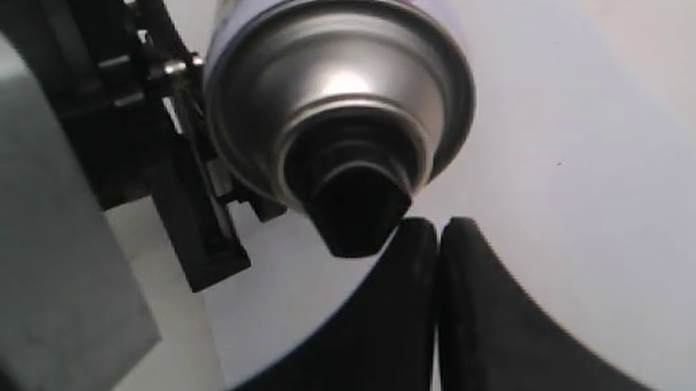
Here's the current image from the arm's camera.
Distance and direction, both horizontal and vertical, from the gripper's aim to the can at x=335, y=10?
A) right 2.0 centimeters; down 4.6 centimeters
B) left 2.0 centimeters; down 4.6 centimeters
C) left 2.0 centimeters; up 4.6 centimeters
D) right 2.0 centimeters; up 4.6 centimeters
C) left 2.0 centimeters; up 4.6 centimeters
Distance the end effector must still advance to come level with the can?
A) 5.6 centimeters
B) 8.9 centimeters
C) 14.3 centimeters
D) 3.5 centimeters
D) 3.5 centimeters
